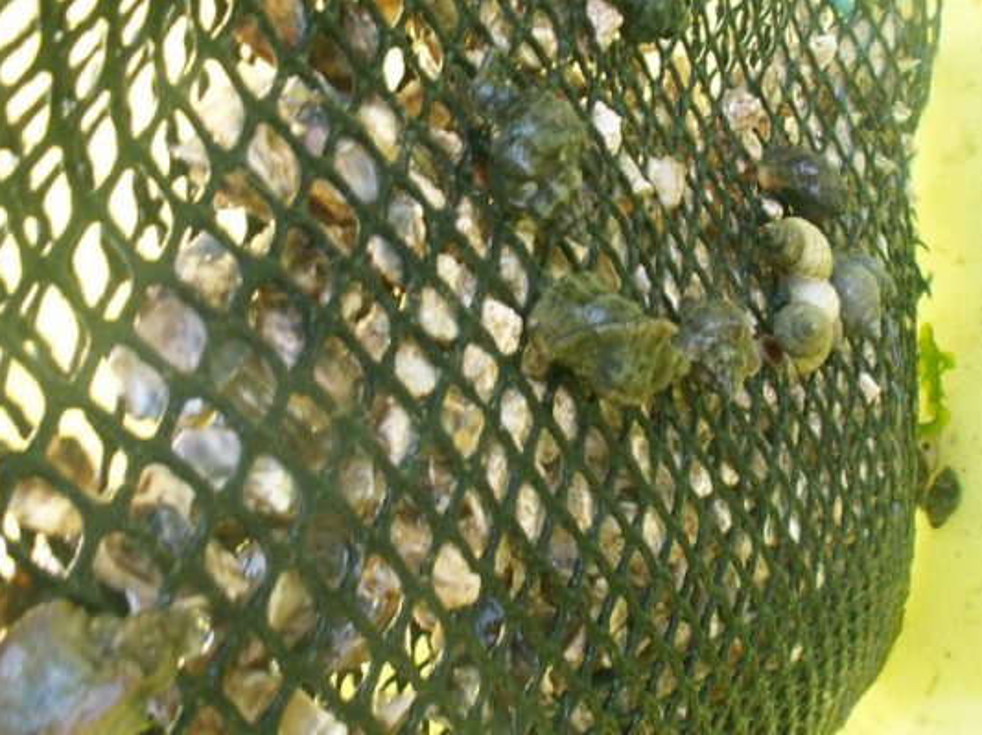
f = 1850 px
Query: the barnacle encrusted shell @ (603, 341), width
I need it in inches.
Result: 0.6 inches
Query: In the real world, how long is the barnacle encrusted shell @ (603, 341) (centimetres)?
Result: 2.6 centimetres
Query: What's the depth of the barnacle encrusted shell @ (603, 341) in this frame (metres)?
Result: 0.294 metres
